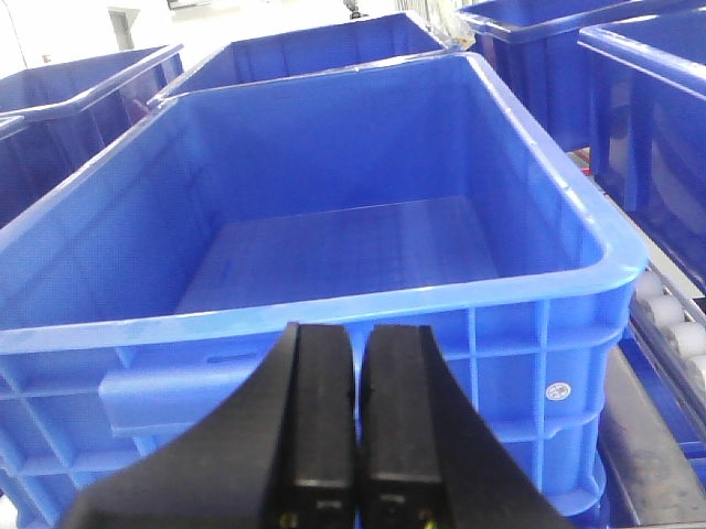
[INFO] point <673, 23> depth value (centimeters): 57.8
[INFO] point <271, 314> depth value (centimeters): 21.4
[INFO] point <93, 83> depth value (centimeters): 98.1
[INFO] point <238, 506> depth value (centimeters): 6.0
[INFO] point <57, 482> depth value (centimeters): 27.5
[INFO] point <182, 201> depth value (centimeters): 55.1
[INFO] depth of point <186, 482> (centimeters): 6.5
[INFO] measured distance point <93, 83> to point <271, 314> (centimeters): 92.6
